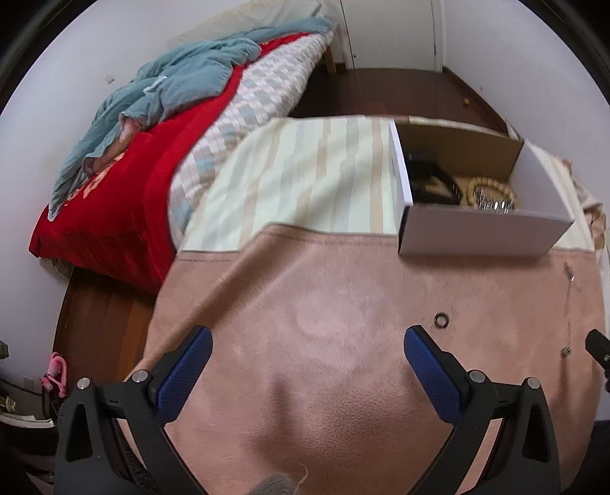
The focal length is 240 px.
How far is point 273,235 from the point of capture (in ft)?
0.701

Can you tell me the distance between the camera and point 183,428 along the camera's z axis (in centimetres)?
15.9

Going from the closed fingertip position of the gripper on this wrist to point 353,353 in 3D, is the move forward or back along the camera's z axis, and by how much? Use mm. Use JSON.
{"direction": "forward", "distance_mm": 41}

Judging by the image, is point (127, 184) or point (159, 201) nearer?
point (159, 201)

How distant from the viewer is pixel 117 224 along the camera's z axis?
0.326 m

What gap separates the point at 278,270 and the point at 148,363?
16.3 cm

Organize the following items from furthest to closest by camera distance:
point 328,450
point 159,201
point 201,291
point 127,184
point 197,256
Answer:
point 127,184, point 159,201, point 197,256, point 201,291, point 328,450

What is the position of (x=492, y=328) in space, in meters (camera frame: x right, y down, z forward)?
(0.161, 0.061, 0.148)

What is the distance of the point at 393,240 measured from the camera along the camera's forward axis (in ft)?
0.694

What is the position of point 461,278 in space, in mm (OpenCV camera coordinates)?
(139, 19, 177)

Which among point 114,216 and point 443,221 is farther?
point 114,216

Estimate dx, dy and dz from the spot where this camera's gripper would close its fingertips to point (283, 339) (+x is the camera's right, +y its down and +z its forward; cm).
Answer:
(-1.9, 3.4, 5.8)

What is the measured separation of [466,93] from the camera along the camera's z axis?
1149 millimetres

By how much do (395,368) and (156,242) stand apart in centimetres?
36.1

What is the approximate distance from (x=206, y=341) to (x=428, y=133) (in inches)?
10.47

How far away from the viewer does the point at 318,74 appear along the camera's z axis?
5.382 ft

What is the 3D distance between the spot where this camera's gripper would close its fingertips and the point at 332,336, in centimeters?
6.2

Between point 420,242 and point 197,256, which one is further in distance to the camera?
point 197,256

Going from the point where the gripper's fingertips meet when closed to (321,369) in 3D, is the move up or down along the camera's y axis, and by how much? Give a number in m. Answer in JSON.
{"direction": "down", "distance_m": 0.054}

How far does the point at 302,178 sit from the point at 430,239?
0.166 metres

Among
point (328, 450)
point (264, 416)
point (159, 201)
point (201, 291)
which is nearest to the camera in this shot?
point (328, 450)

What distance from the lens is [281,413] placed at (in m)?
0.158

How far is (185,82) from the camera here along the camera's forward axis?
428 mm

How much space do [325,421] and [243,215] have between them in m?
0.228

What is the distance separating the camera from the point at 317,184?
238 mm

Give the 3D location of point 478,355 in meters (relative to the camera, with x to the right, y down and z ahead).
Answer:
(0.142, 0.081, 0.142)

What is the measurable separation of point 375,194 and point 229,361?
22.2cm
